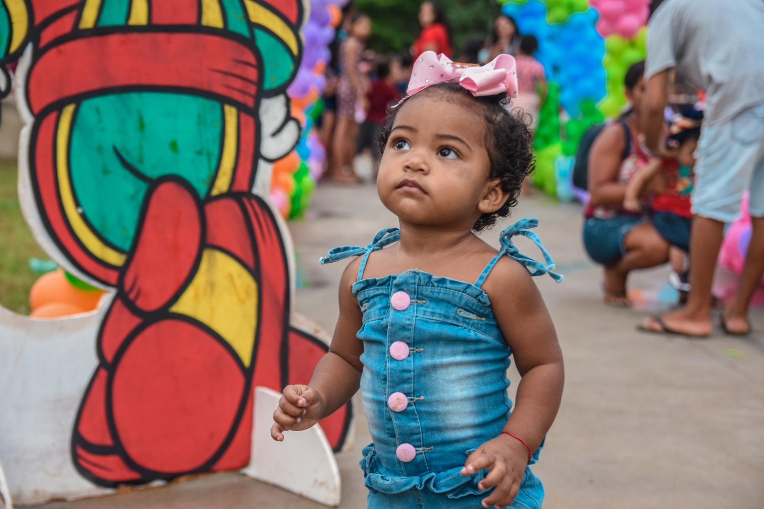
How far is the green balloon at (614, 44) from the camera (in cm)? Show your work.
Edge pixels: (605, 42), (627, 42)
True size ~ 21.8 cm
Size in pixels = 627 - 605 = 22 px
Focal length ~ 810 px
Distance = focal length * true size / size in pixels = 810 * 21.8 / 22 = 802.6 cm
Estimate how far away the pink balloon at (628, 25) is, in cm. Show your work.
Edge pixels: (617, 24), (643, 24)
True size ~ 24.6 cm
Size in pixels = 643 - 617 = 26 px
Distance = focal length * true size / size in pixels = 810 * 24.6 / 26 = 766.4 cm
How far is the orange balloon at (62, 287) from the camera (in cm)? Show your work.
Edge pixels: (30, 291), (103, 292)
True size ~ 34.7 cm
Size in pixels = sqrt((103 - 30)**2 + (292 - 291)**2) = 73 px
Distance = focal length * true size / size in pixels = 810 * 34.7 / 73 = 385.0 cm
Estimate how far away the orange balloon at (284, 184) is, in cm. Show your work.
Edge pixels: (271, 182), (294, 182)
True size ~ 19.3 cm
Size in pixels = 294 - 271 = 23 px
Distance = focal length * true size / size in pixels = 810 * 19.3 / 23 = 679.7 cm
